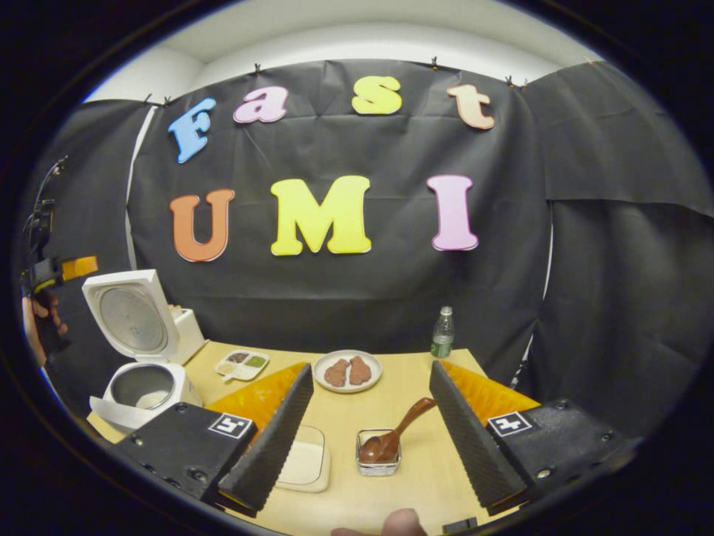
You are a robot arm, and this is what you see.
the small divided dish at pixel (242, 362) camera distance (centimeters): 63.6
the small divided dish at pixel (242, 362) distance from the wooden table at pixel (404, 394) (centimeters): 50.3
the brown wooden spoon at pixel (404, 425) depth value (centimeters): 29.6
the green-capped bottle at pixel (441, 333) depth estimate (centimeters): 59.0
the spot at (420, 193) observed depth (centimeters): 78.2
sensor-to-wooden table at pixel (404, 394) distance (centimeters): 51.6
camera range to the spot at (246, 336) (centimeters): 81.7
